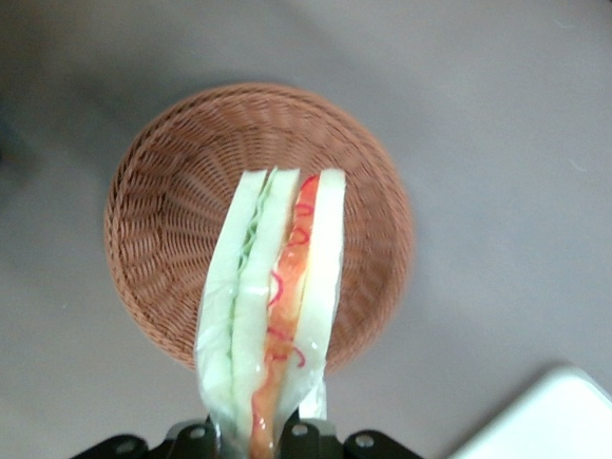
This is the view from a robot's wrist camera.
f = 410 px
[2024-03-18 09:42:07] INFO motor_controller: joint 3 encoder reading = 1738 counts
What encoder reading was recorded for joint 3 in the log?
1738 counts
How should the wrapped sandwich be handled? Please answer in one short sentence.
It should be held gently so that the soft bread and filling are not crushed.
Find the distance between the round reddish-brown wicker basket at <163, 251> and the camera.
Looks like 43.5 cm.
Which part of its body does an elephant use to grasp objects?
Its trunk
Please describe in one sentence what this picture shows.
A gripper holds a sandwich in clear wrapping above a round, brown wicker basket on a grey surface, with part of a white object visible in the lower right corner.
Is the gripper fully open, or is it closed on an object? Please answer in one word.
Closed
